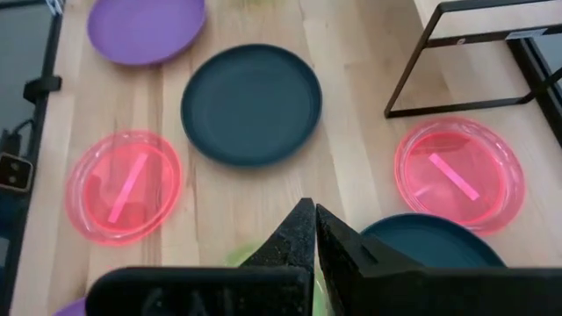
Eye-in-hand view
Which way should the small white label seen at 533,33 slide to get closer to the centre of the photo, right or left?
a) left
b) right
Answer:
a
Pushed sideways the long way to the frame's border, which border does the pink plate seen at 457,167 hit, left or right?
a) left
b) right
Answer:
a
